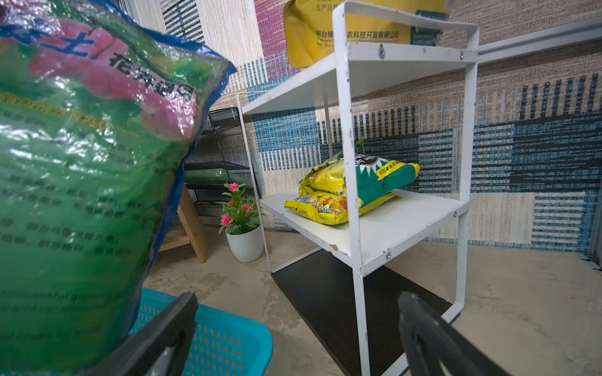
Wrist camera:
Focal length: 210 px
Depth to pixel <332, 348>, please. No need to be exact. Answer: 31 centimeters
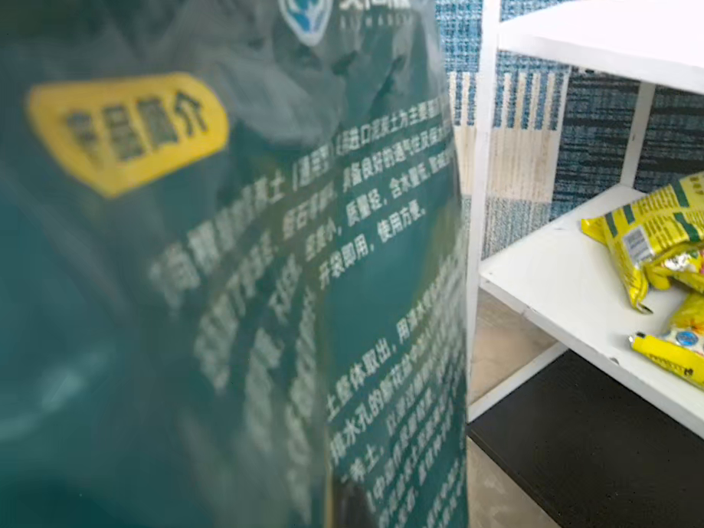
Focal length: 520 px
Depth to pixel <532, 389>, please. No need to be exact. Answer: 54 centimeters
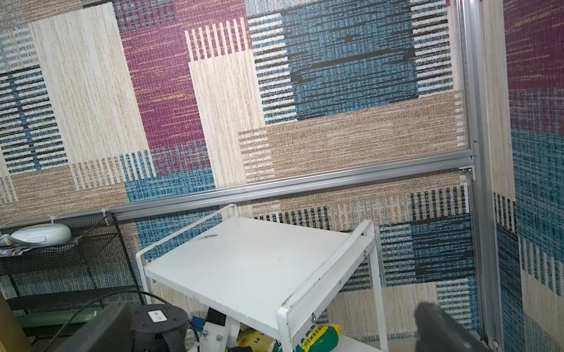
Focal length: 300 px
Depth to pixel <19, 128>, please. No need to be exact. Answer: 67 centimeters
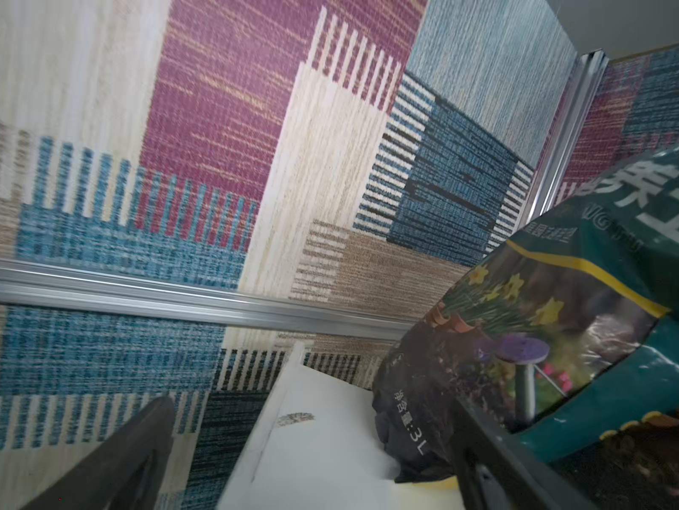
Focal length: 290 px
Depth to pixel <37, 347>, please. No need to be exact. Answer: 27 centimeters
